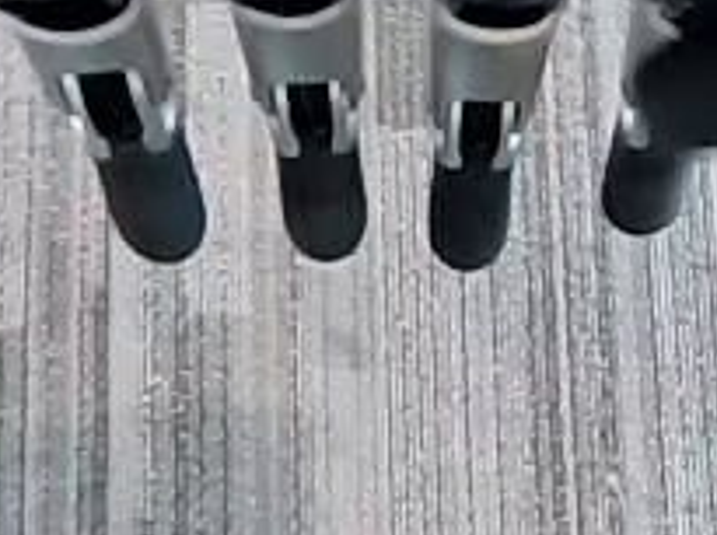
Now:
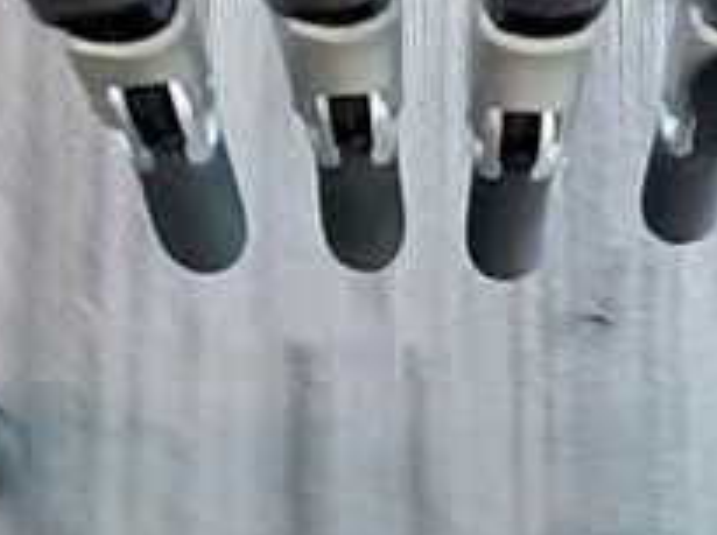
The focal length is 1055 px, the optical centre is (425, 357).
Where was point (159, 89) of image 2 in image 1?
on the gripper
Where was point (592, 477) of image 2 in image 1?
out of view
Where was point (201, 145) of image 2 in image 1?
moved
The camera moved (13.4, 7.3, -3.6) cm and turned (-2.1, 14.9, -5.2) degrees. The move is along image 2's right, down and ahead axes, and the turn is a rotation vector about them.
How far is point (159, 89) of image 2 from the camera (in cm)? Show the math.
In image 1: it moves with the camera, so can't triangulate
Estimated depth ~ 13.3 cm
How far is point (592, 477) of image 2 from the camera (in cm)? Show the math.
In image 1: out of view, so can't triangulate
Estimated depth ~ 65.2 cm
